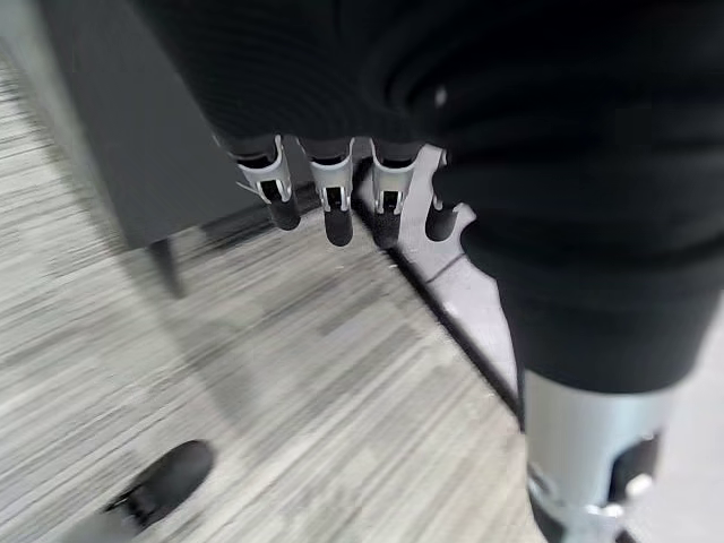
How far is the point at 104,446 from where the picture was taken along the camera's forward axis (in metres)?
0.489

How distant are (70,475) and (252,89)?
60.9 centimetres

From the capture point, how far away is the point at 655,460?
8.3cm

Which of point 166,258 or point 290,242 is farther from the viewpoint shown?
point 290,242

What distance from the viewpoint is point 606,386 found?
7.2 cm

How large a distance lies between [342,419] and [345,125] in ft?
1.974

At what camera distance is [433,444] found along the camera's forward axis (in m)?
0.664

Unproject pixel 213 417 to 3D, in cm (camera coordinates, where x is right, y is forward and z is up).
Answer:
(-24.2, 55.1, -19.4)

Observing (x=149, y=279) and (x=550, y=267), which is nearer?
(x=550, y=267)

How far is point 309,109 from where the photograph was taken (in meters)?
0.073

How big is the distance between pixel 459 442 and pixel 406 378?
6.18 inches

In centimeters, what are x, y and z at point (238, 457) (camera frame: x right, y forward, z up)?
(-20.1, 54.2, -25.1)

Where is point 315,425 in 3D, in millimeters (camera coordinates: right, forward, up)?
(-93, 599, -225)

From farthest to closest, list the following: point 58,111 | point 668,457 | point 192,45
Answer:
point 668,457 > point 58,111 > point 192,45

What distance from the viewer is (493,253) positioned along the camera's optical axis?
2.76 inches

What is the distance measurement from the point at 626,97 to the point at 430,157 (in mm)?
618

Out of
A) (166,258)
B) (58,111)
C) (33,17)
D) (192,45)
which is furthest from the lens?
(166,258)

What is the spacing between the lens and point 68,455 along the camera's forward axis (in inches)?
18.55

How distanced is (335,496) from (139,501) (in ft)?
0.885

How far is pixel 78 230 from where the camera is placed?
583 millimetres

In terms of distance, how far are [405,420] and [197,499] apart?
0.350 metres

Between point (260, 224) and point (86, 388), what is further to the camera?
point (260, 224)

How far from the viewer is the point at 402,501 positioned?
0.604 meters
